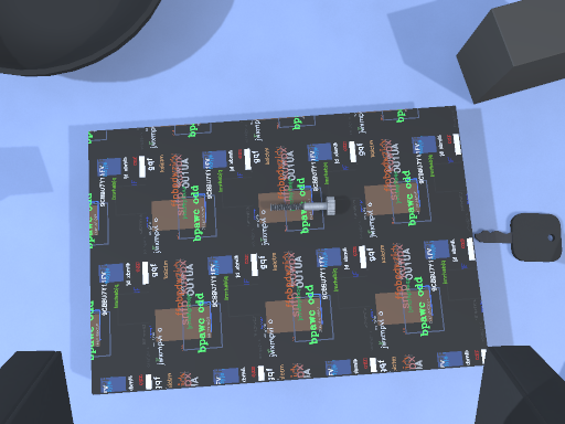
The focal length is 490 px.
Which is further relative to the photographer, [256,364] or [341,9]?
[341,9]

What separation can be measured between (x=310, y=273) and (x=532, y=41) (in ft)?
0.516

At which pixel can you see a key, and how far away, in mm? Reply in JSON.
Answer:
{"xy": [530, 237], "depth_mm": 271}

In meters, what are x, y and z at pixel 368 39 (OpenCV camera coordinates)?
(0.051, -0.103, 0.291)

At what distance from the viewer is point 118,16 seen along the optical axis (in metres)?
0.289

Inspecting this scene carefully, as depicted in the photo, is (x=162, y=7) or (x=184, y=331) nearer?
(x=184, y=331)

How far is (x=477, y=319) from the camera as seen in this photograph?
24.6cm

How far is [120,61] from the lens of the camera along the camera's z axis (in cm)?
29.0

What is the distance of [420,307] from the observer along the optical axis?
9.71 inches

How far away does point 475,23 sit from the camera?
29.3 cm

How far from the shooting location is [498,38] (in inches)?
9.51

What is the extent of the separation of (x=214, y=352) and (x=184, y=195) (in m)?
0.081

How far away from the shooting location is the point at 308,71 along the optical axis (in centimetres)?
28.8

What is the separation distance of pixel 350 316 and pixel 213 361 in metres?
0.072

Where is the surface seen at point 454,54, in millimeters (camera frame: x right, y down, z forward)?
(102, -94, 290)

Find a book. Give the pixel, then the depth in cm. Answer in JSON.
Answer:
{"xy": [280, 272], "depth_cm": 24.9}

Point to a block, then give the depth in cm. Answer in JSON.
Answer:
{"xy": [514, 49], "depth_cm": 23.7}

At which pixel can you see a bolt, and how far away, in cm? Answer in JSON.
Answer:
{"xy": [308, 207], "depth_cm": 24.8}

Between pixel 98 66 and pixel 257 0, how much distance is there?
0.338 ft

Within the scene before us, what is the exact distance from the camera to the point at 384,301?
24.7 centimetres
